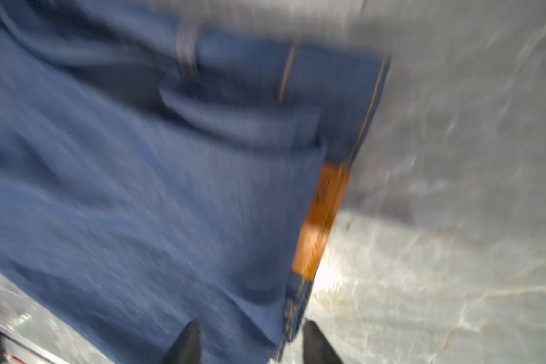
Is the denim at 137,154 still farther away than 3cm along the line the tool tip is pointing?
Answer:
Yes
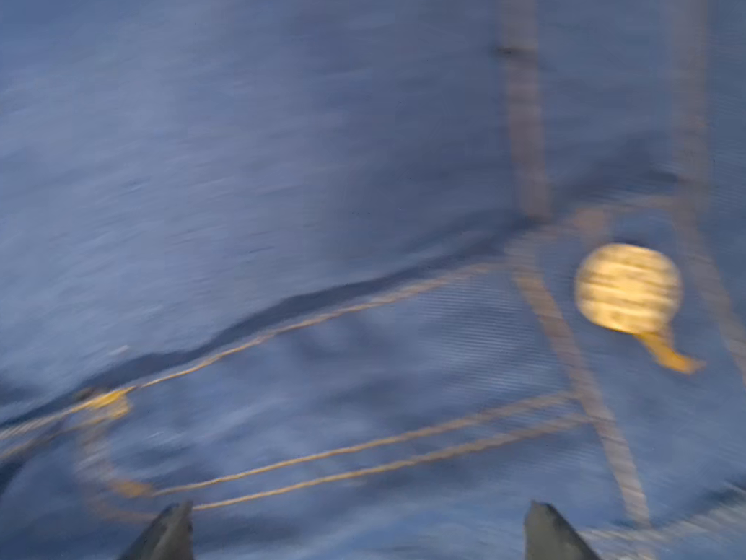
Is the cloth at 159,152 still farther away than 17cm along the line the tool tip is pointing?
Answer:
No
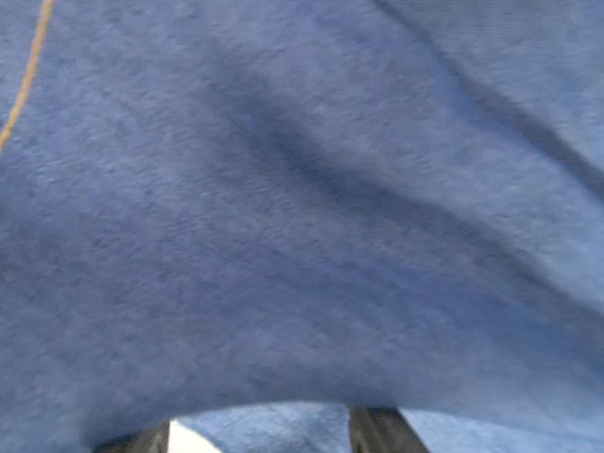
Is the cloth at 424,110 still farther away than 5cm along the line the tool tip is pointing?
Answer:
No
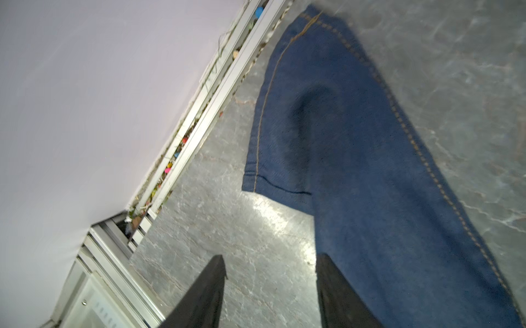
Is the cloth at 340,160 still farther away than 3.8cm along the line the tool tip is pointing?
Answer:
Yes
